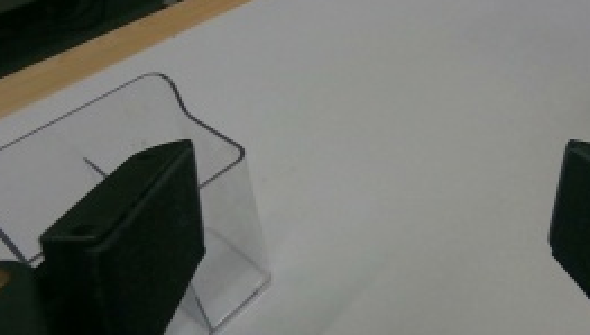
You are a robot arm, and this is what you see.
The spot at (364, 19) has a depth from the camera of 462mm.
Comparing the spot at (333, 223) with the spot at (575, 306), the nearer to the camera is the spot at (575, 306).
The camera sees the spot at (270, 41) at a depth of 446mm.
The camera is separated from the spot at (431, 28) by 439mm.
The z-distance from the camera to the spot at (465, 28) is 433mm.
